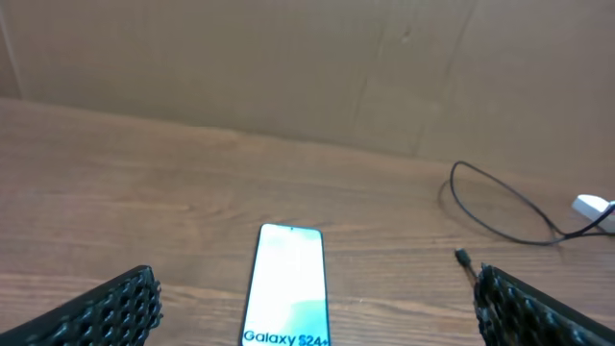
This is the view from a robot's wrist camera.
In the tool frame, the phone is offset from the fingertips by 0.019 m to the left, 0.161 m down and 0.128 m forward.
